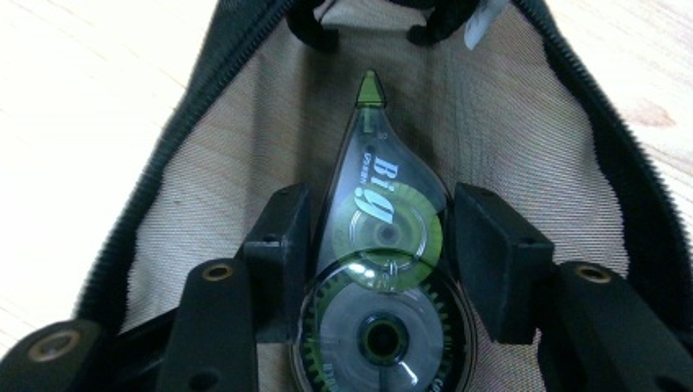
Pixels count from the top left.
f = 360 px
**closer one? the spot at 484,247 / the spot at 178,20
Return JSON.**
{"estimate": "spot at 484,247"}

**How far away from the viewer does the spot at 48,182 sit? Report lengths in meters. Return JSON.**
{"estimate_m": 0.142}

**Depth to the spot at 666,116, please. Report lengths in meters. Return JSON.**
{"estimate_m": 0.141}

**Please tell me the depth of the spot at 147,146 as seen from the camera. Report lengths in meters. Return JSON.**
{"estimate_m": 0.143}

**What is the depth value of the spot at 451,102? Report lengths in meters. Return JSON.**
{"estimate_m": 0.143}

